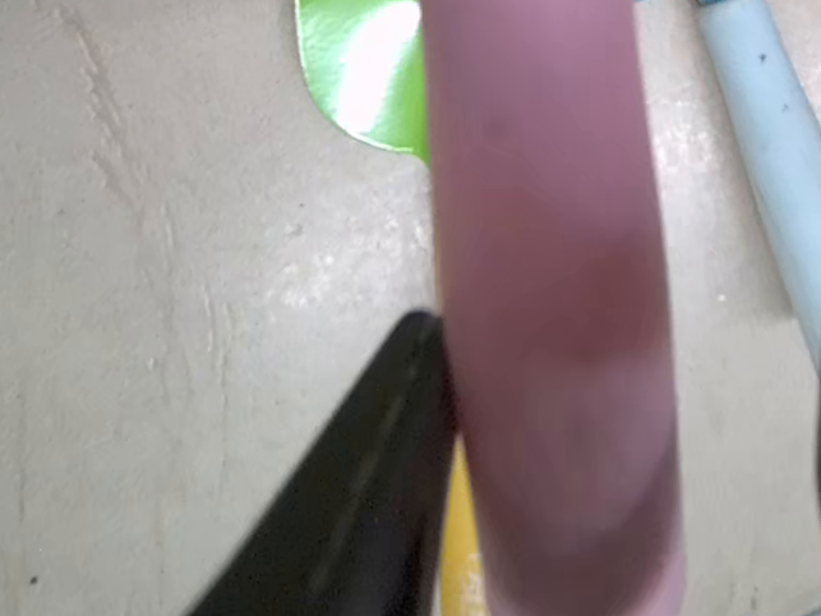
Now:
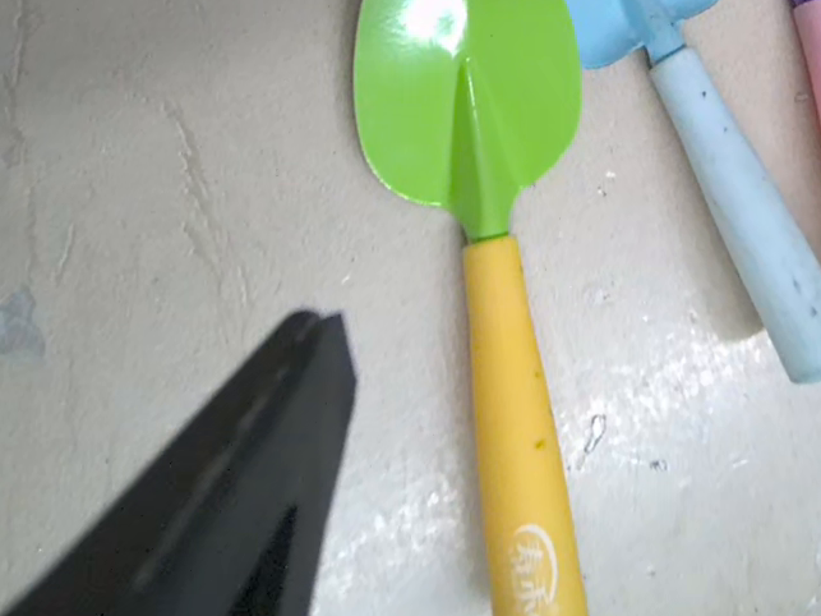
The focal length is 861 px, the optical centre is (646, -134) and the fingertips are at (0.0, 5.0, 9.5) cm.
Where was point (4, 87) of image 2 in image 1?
out of view
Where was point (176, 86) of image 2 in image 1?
out of view
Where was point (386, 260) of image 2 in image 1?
[342, 207]
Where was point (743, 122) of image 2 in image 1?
[813, 85]
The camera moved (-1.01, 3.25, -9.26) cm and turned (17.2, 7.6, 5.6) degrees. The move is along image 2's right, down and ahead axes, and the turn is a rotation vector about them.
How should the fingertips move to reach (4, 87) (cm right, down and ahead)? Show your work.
Same point in image 1: out of view, so can't triangulate
Depth ≈ 23.5 cm
Right of the camera ≈ -17.5 cm
Down from the camera ≈ 5.7 cm
Offset = (right, down, depth) − fingertips = (-17.5, 5.7, 23.5) − (0.0, 5.0, 9.5) = (-17.5, 0.7, 14.0) cm
Between the fingers? no
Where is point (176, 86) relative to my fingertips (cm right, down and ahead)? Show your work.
Same point in image 1: out of view, so can't triangulate
Depth ≈ 25.0 cm
Right of the camera ≈ -13.6 cm
Down from the camera ≈ 6.0 cm
Offset = (right, down, depth) − fingertips = (-13.6, 6.0, 25.0) − (0.0, 5.0, 9.5) = (-13.6, 1.0, 15.5) cm
Between the fingers? no
